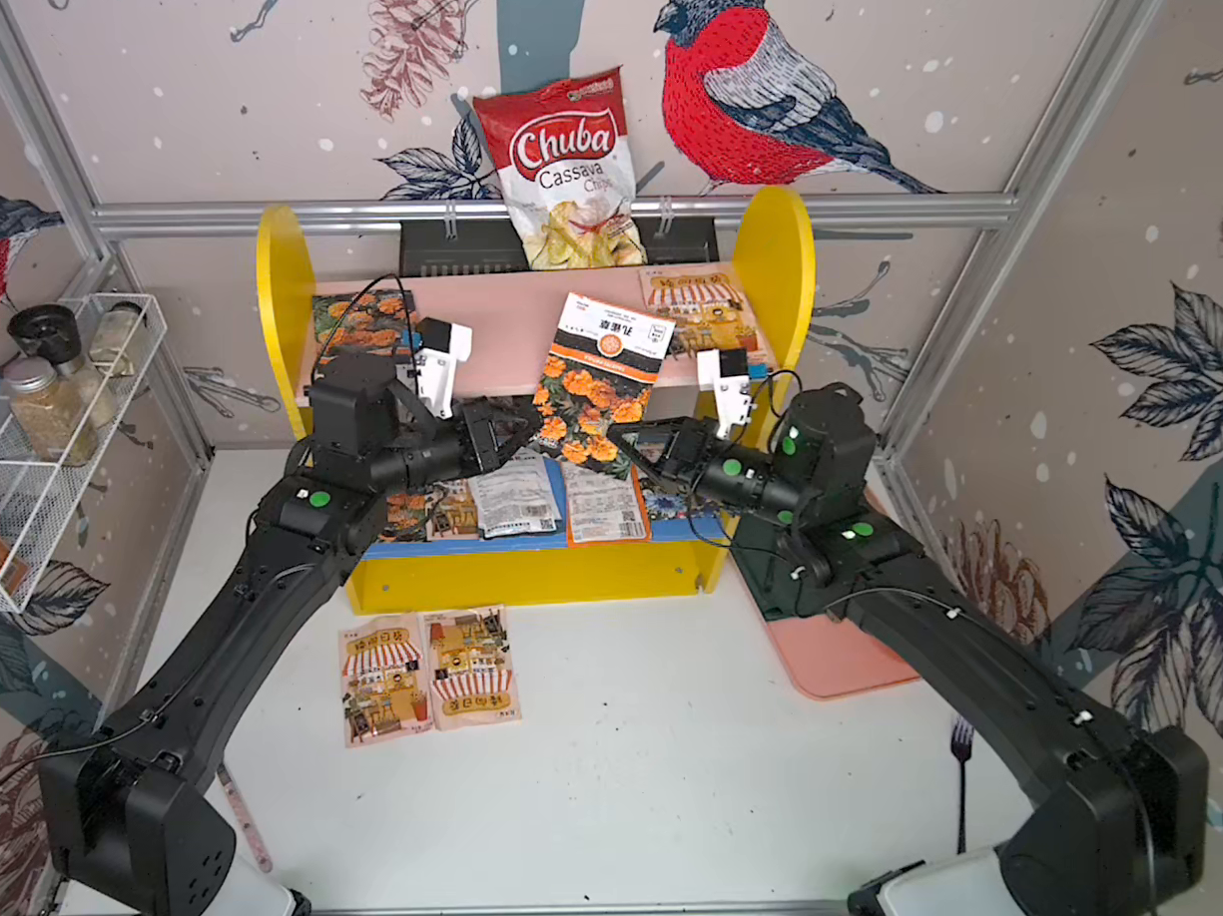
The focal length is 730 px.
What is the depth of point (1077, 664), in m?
0.879
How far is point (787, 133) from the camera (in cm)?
91.2
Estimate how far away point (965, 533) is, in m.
1.095
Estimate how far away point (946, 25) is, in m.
0.801
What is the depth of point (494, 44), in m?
0.838
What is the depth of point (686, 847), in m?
0.833
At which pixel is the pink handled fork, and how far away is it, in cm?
(263, 861), 81.3 cm
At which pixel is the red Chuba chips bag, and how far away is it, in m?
(561, 149), 0.833 m
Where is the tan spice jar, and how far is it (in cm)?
(48, 407), 72.5 cm
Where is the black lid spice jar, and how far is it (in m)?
(51, 332), 0.744 m
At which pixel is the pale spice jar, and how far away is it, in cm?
(116, 348), 85.0 cm
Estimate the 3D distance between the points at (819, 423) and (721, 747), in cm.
49.1
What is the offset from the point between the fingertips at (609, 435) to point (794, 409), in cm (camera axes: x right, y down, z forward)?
13.0, -0.9, -13.0
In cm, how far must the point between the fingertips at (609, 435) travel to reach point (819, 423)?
20.4
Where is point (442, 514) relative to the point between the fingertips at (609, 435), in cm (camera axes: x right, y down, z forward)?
-18.5, 8.1, 23.3
